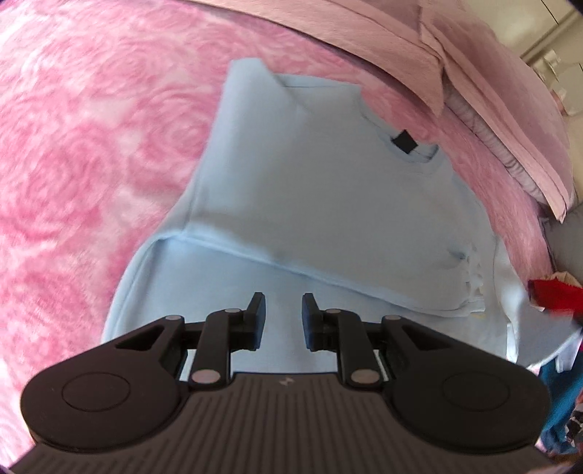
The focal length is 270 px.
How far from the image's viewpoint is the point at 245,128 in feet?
0.809

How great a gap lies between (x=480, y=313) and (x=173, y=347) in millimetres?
386

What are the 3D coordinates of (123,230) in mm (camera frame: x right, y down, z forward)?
(-119, -2, 174)

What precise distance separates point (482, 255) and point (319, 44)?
0.430 metres

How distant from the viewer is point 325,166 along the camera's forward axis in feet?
0.893

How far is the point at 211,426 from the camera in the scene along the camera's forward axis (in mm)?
43

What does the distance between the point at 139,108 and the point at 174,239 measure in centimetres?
14.6

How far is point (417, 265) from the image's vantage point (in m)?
0.273

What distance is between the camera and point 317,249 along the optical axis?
22.7 centimetres

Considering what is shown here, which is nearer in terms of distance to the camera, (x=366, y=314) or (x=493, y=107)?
(x=366, y=314)

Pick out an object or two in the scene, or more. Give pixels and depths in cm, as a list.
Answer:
- pink rose-patterned blanket [84,153]: 18.0 cm
- light blue sweatshirt [310,204]: 24.4 cm

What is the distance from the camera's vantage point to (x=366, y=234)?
26.0cm

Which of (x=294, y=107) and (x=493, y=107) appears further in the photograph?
(x=493, y=107)

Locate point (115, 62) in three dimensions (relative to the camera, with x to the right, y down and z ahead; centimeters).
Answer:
(-20.0, -20.1, 22.4)

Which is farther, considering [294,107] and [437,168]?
[437,168]

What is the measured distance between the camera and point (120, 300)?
0.150 m

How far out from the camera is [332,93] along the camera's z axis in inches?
12.73

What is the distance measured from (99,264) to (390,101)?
0.447m
